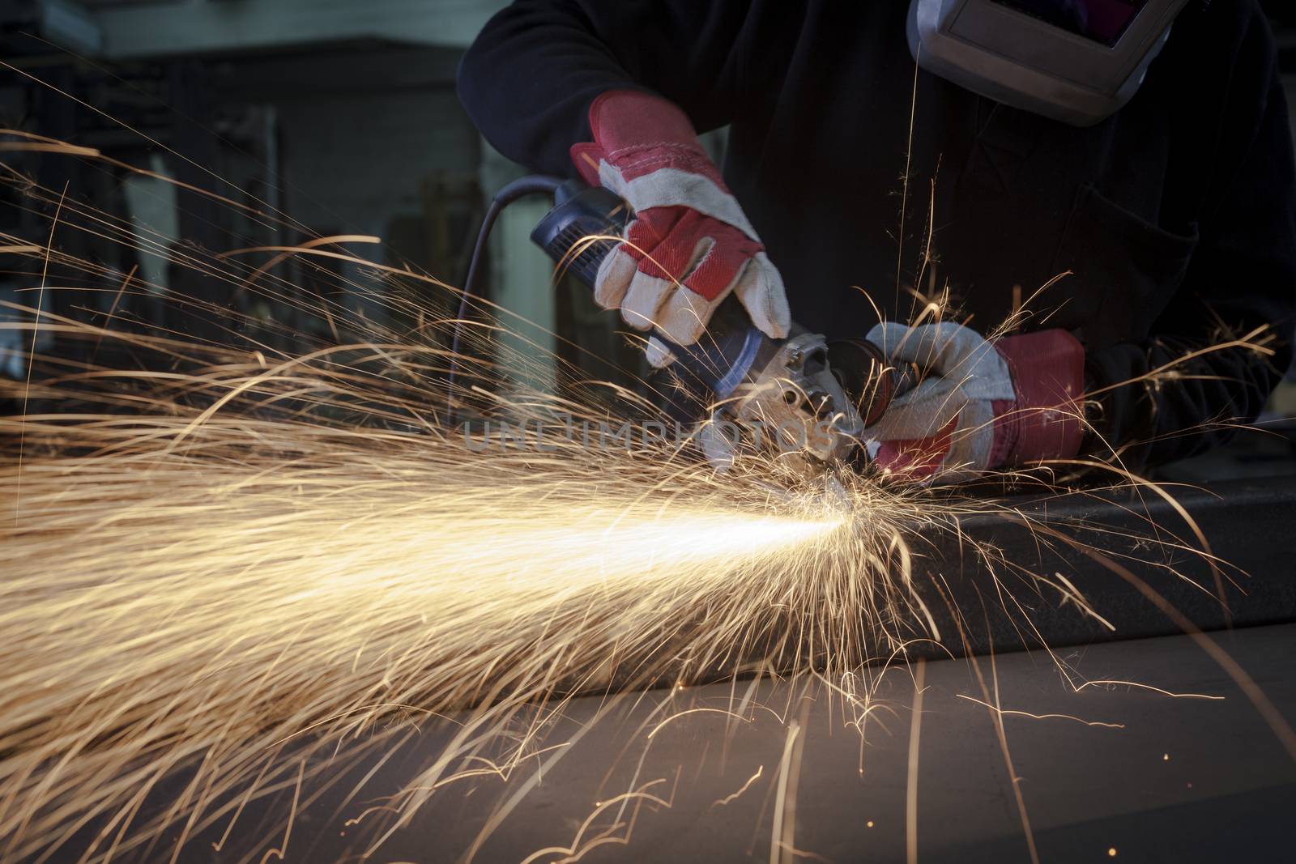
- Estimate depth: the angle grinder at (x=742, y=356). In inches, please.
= 29.9
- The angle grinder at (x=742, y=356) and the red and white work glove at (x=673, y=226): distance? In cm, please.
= 10.4
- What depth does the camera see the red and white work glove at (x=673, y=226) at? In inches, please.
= 30.7
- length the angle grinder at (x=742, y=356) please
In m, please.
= 0.266
